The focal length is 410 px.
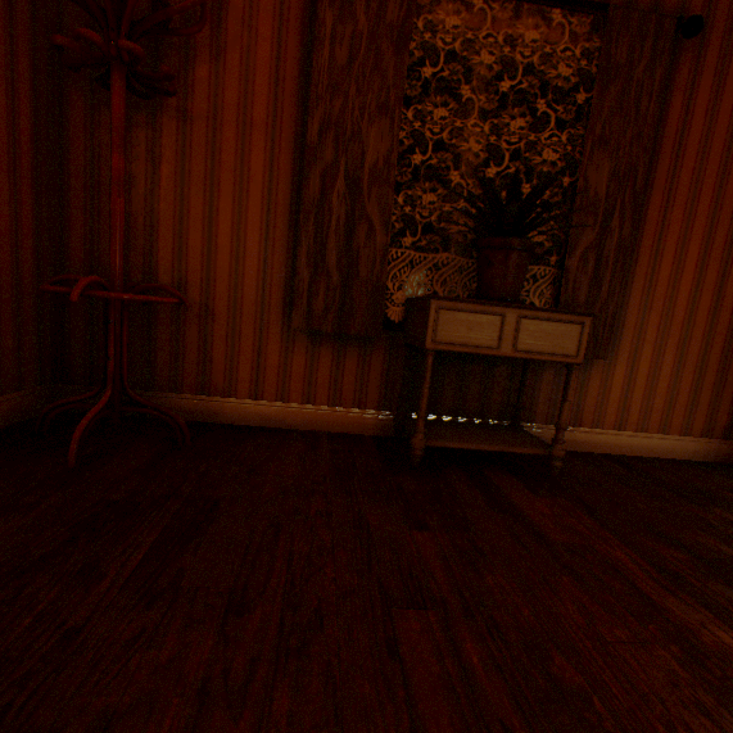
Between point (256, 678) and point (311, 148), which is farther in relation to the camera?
point (311, 148)

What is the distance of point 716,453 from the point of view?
290cm

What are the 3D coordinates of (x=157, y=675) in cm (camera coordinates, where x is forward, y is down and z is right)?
(78, 61, -42)

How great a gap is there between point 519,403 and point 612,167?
145cm

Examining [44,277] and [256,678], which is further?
[44,277]

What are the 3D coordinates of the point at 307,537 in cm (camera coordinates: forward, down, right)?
(134, 57, -20)

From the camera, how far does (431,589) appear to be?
3.78 ft

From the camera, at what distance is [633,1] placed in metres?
2.45

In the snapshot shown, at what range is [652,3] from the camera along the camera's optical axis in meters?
2.47

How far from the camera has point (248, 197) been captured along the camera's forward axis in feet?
7.73

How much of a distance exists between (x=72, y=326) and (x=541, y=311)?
101 inches

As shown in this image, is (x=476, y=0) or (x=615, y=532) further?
(x=476, y=0)

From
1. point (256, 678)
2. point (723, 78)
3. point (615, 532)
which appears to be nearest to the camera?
point (256, 678)

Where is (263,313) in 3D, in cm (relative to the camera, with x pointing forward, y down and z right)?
(245, -31, -62)

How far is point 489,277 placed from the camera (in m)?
2.05

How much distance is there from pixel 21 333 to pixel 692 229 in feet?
12.9

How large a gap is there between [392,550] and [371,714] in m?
0.58

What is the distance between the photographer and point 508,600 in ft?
3.77

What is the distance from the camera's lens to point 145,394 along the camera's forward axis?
2430mm

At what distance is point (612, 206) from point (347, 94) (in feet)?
5.37

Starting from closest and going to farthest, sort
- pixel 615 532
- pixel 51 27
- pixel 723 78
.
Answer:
pixel 615 532 → pixel 51 27 → pixel 723 78

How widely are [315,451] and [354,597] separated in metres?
1.15

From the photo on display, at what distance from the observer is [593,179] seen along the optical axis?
244 cm
